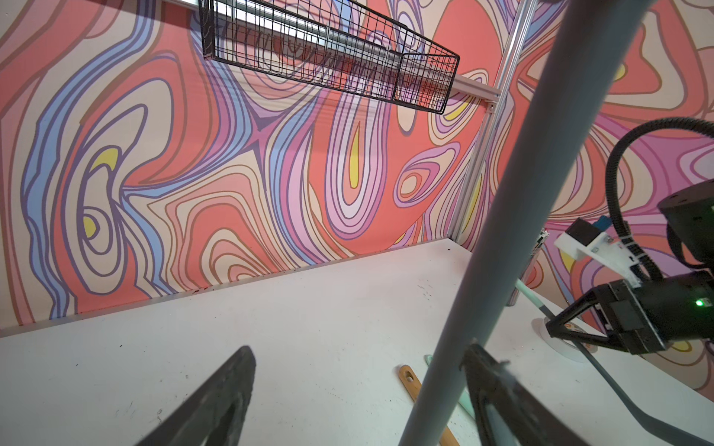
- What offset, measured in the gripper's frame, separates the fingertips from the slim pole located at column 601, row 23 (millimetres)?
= right by 69; up by 103; forward by 24
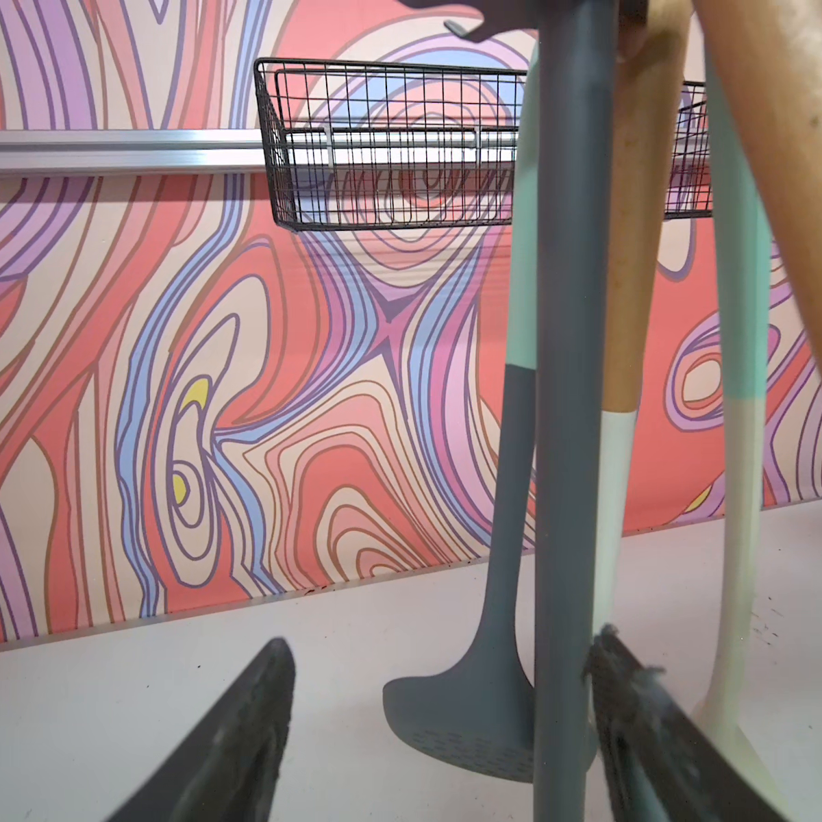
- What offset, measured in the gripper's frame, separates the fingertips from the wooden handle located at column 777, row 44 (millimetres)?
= right by 58; up by 104; forward by 35
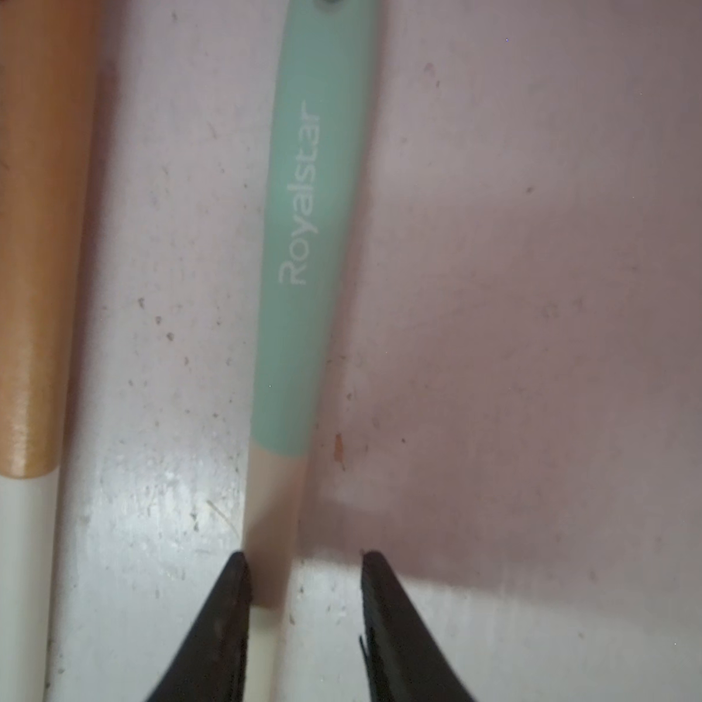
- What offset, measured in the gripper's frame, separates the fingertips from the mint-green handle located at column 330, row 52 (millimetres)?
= right by 4; up by 103; forward by 35
